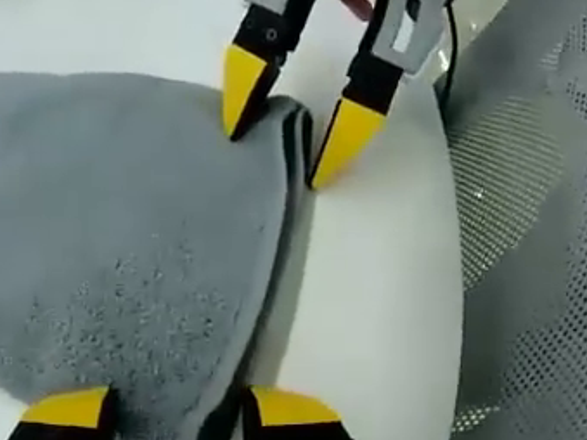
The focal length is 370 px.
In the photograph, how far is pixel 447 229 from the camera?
0.182 m

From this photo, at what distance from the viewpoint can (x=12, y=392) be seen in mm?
101

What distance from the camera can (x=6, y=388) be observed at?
101 mm

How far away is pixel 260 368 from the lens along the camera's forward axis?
132mm

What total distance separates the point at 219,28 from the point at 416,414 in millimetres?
295

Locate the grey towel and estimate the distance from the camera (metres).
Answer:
(68, 227), 0.141 metres

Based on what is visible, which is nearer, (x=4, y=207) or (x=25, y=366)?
(x=25, y=366)

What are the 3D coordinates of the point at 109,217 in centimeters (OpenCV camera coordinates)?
(-8.0, -0.1, 14.7)

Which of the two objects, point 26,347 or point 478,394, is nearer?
point 26,347

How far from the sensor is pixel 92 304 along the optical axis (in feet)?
0.410

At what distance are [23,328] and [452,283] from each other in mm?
192

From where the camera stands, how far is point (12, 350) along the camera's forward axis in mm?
108

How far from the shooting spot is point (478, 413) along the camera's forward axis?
130 mm

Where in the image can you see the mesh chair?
(586, 253)

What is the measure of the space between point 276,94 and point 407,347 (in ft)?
0.540

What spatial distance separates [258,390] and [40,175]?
14.9 centimetres

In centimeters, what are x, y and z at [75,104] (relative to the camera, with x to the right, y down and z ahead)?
(-12.6, -7.1, 18.3)

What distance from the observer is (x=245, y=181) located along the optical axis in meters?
0.170

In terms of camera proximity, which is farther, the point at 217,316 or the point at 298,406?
the point at 217,316
